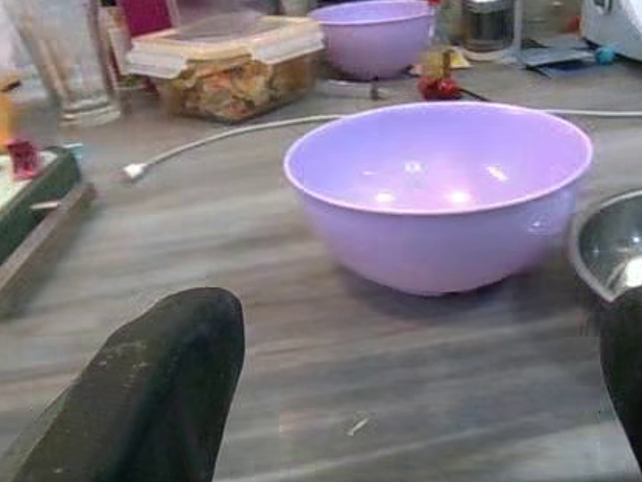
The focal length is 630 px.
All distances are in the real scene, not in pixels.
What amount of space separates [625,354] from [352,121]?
10.81 inches

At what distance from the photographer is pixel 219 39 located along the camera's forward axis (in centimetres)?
56.9

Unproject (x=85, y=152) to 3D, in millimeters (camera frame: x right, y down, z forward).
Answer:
(-198, -74, 560)

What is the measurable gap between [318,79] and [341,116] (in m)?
0.123

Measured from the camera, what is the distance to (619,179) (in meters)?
0.388

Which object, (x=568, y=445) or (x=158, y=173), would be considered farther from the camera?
(x=158, y=173)

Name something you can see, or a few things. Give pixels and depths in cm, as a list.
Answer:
- lilac bowl (435,186): 34.4 cm

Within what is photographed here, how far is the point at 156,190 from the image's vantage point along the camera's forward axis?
46.0 cm

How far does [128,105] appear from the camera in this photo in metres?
0.674

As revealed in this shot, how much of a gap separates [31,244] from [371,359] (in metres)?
0.212

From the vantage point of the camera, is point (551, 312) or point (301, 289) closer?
point (551, 312)

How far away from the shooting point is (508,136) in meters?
0.330

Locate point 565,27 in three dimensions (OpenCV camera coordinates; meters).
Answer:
(0.297, -0.259, 0.749)

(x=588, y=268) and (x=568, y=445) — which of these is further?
(x=588, y=268)

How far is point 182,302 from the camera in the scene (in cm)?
9.3

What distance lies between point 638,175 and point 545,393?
22.5cm

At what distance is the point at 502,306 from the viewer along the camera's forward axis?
28.3cm

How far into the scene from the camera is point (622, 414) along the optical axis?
0.090 m
